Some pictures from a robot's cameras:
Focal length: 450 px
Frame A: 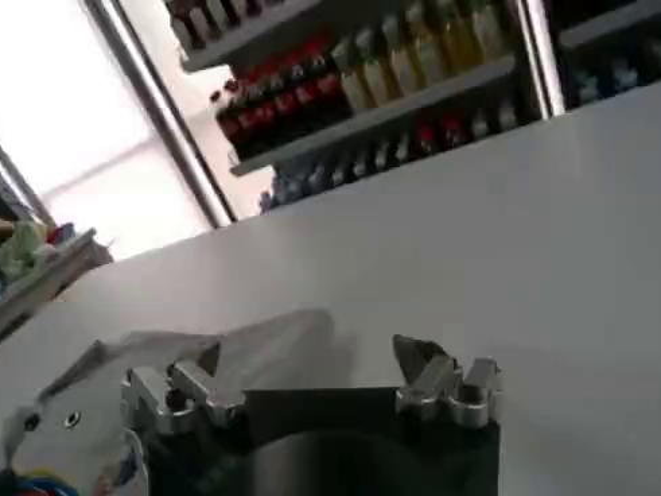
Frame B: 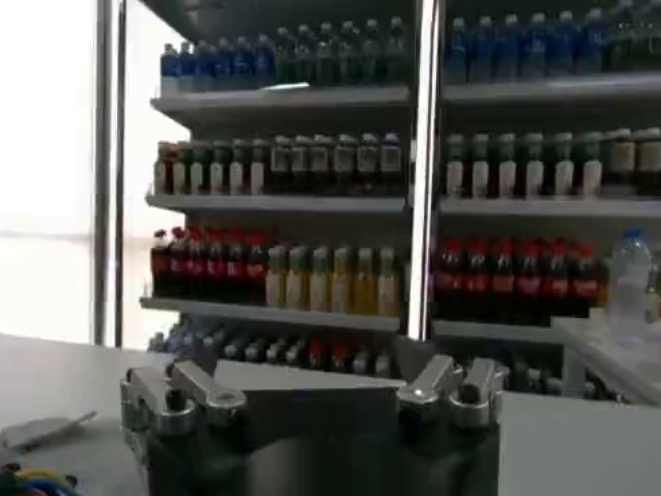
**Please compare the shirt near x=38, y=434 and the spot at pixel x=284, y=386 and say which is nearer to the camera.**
the shirt near x=38, y=434

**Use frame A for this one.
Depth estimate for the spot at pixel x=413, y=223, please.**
roughly 42.0 cm

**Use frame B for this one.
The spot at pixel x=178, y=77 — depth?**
roughly 155.9 cm

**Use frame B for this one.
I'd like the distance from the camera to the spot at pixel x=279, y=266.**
roughly 144.3 cm

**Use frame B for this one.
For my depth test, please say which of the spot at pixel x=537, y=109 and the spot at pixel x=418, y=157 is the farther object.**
the spot at pixel x=537, y=109

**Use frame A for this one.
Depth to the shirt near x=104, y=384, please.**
roughly 38.1 cm

